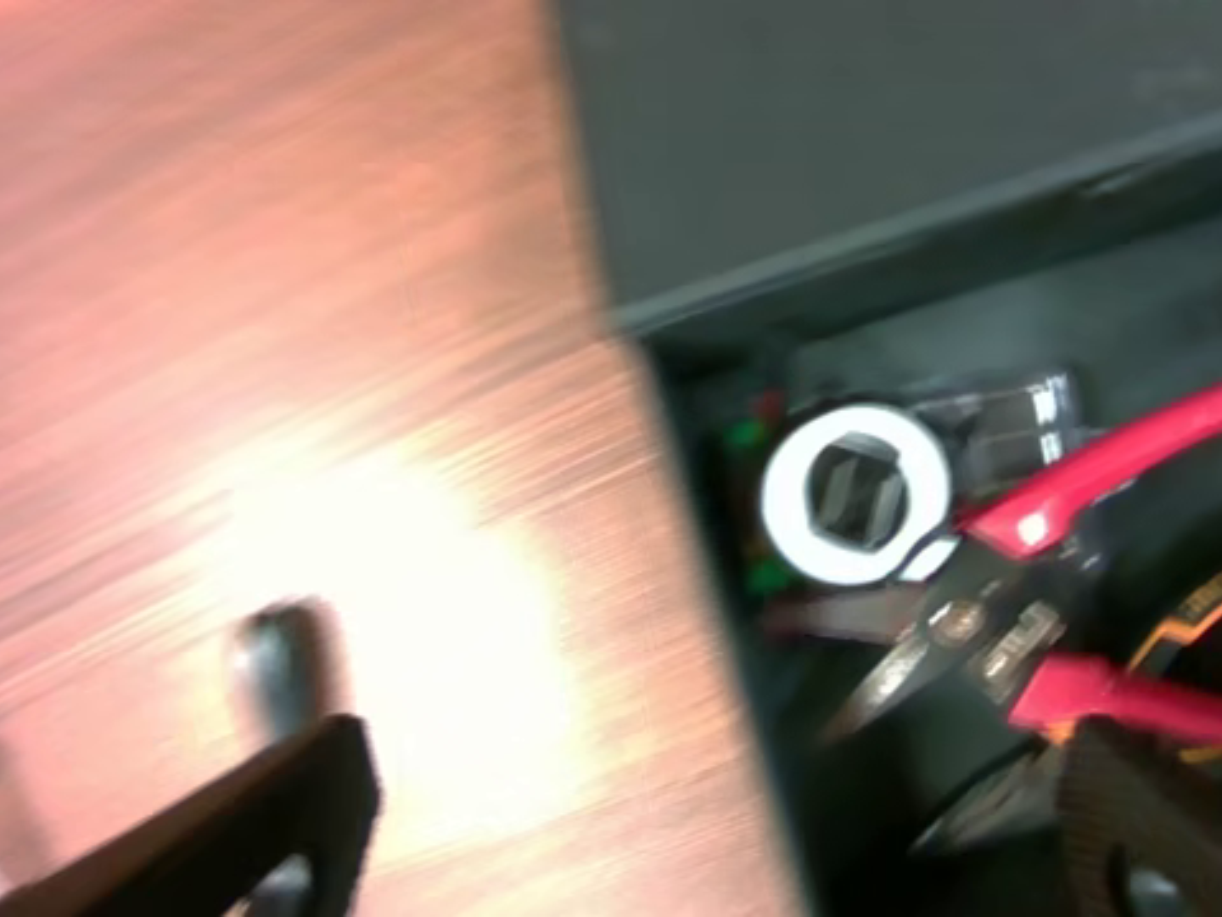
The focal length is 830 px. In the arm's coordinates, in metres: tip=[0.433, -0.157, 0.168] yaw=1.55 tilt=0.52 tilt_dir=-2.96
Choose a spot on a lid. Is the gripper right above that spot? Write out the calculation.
Lid: at (800, 126)
Going straight down, the gripper lands at: (781, 599)
Error right in the picture ≈ 0.006 m
Error up in the picture ≈ 0.130 m
Picture right, in the arm's axes = (cos(yaw), sin(yaw)) = (cos(1.55), sin(1.55)) = (0.021, 1.000)
Picture up, in the arm's axes = (-sin(yaw), cos(yaw)) = (-1.000, 0.021)
Move = error right × picture right + error up × picture up = 0.006 × (0.021, 1.000) + 0.130 × (-1.000, 0.021) = (-0.130, 0.009) m
Goal = tip + move = (0.433, -0.157) + (-0.130, 0.009) = (0.303, -0.148) m
Distance to move = √((-0.130)² + 0.009²) = 0.130 m
Lined up (within 0.02 m)? 0.130 ≥ 0.02, so no
